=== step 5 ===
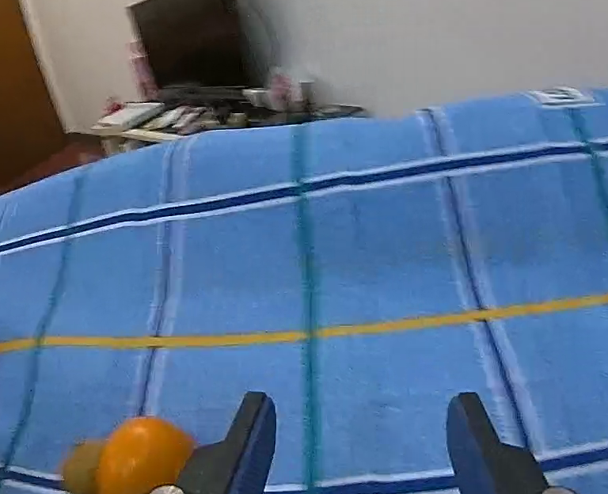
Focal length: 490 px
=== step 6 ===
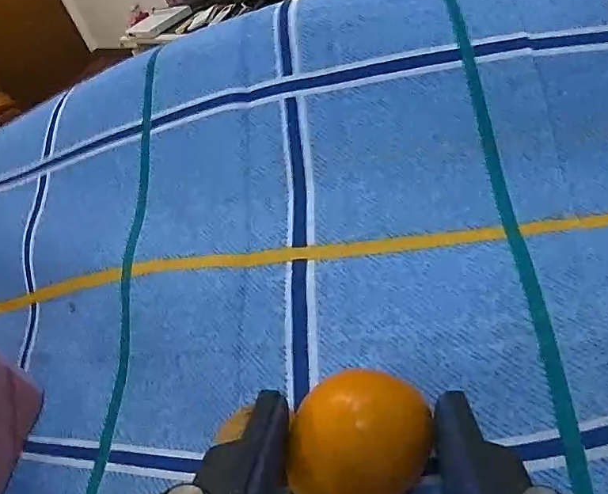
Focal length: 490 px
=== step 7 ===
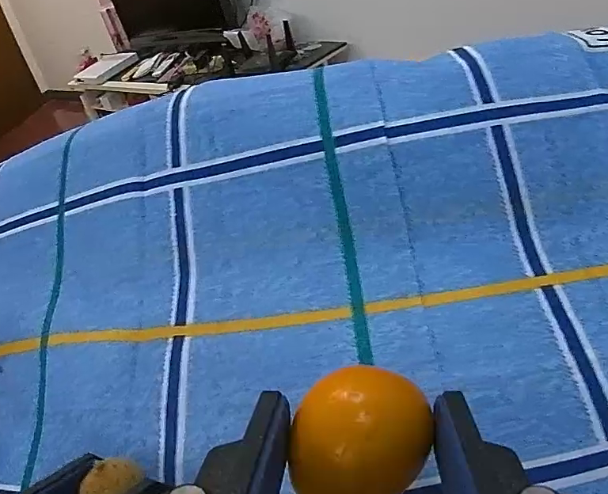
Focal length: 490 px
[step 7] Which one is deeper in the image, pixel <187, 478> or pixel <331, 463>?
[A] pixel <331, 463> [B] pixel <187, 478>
[B]
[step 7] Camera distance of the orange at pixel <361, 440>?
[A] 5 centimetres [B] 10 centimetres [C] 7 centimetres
[B]
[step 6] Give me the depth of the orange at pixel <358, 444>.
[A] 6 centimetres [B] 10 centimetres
[B]
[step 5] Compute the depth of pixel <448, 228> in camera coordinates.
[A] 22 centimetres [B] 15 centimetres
[A]
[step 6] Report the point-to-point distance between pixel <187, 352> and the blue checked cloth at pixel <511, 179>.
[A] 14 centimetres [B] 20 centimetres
[A]
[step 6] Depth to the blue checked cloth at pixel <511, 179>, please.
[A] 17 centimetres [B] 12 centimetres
[A]
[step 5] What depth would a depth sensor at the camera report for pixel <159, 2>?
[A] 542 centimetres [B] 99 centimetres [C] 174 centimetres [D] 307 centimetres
[C]
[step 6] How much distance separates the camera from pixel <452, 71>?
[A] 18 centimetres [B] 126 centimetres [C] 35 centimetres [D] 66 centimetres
[A]
